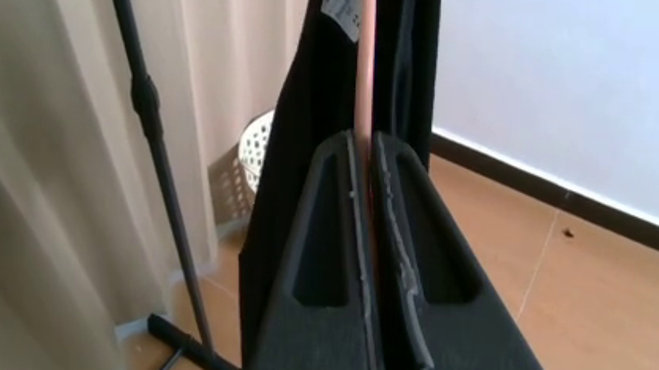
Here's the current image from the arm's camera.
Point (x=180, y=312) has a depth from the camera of 55.8 in.
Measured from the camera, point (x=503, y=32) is 57.7 in away.
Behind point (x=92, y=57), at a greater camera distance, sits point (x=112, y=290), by 13.3 in.
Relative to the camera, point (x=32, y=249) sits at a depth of 34.8 in.
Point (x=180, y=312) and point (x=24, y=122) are 30.4 in apart.
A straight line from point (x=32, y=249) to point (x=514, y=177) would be 56.1 in long.
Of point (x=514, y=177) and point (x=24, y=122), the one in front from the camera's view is point (x=24, y=122).
